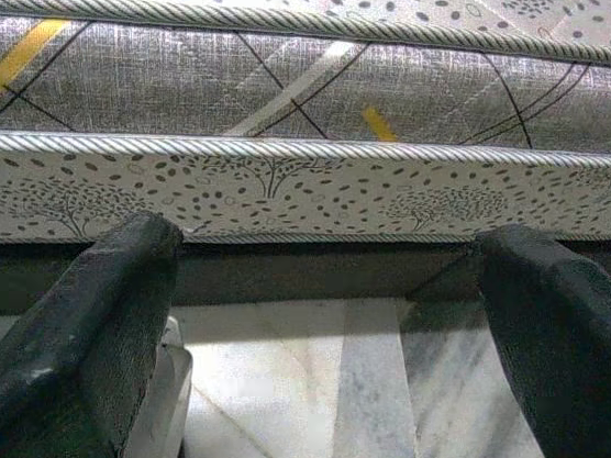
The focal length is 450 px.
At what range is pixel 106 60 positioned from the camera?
223 millimetres

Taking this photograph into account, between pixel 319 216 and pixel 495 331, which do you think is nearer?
pixel 495 331

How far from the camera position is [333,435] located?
0.57 m

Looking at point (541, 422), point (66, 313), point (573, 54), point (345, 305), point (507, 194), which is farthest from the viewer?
point (345, 305)

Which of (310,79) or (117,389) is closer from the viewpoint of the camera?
(117,389)

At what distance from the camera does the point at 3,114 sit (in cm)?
23.1

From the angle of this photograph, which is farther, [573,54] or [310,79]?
[573,54]

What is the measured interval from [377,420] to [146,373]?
565 millimetres

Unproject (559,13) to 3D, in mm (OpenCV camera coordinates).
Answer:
(172, -146, 303)

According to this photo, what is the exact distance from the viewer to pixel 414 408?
1.984ft

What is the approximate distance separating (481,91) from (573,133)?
87 millimetres

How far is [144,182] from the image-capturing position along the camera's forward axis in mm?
297

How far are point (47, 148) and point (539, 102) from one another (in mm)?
303

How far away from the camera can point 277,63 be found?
24.3 centimetres

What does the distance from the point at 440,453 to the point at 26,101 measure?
59.9cm

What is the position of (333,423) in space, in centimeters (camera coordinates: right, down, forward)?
(3.6, 24.8, 57.4)

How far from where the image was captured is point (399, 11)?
0.27 metres

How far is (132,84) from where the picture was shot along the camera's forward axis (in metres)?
0.23

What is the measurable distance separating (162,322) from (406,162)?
25.1cm

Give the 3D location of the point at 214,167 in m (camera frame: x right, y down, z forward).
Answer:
(-0.059, -0.040, 0.289)

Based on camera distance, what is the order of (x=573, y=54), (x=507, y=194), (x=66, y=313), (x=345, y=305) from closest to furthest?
(x=66, y=313) → (x=573, y=54) → (x=507, y=194) → (x=345, y=305)

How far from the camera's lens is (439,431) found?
1.963 feet

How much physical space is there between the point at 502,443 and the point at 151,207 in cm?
56.1
